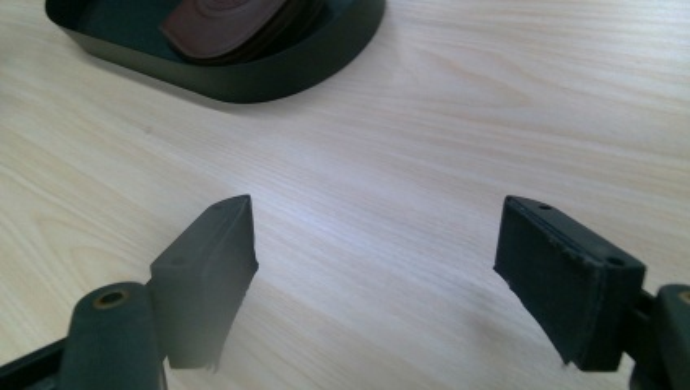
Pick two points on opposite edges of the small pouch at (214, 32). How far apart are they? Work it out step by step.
True span ≈ 8.9 cm
Edges: (163, 32), (301, 32)
Span in pixels = 301 − 163 = 138 px
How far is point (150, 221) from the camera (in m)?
0.190
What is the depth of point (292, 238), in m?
0.166
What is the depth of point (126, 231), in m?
0.191
